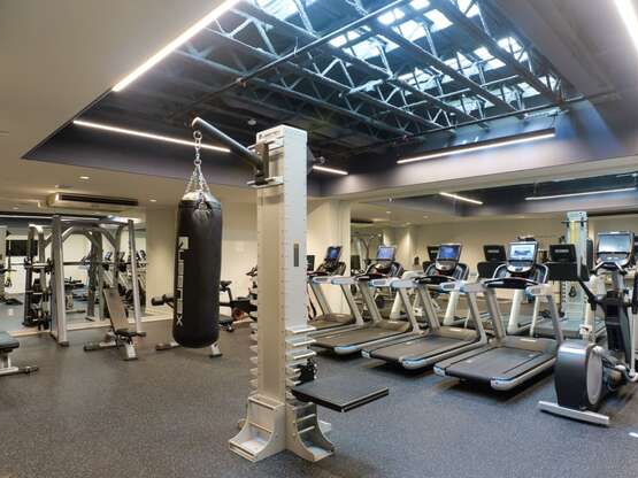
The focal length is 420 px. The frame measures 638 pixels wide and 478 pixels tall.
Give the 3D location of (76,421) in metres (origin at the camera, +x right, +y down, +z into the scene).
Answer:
(-2.06, 1.54, 3.48)

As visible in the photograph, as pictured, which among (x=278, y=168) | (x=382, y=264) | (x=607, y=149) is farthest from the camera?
(x=382, y=264)

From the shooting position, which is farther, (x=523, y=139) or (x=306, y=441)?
(x=523, y=139)

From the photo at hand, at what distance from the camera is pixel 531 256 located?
5441 mm

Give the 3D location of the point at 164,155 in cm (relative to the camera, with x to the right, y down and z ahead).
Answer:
(-250, -135, 672)

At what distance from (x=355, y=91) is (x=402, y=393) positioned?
134 inches

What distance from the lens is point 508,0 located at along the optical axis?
2926 mm

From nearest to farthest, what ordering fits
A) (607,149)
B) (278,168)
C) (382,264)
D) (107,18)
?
(107,18)
(278,168)
(607,149)
(382,264)

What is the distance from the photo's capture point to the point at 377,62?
476 centimetres

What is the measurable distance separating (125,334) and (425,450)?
4170mm

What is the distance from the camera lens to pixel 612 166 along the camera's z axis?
570cm

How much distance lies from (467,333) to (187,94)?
4.93 metres

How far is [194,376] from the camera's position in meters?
4.82

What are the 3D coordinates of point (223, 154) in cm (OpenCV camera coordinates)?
(-170, -150, 743)

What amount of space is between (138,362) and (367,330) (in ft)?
11.0

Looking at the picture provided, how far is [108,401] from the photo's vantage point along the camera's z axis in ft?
13.0

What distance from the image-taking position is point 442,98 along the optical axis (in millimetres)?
5503

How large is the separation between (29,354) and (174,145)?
3728 mm

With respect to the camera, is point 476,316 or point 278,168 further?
point 476,316

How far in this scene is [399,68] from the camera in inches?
190

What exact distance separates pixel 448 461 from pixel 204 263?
2.12m

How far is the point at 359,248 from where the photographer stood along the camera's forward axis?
13356 mm

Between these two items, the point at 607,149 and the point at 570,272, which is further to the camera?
the point at 607,149
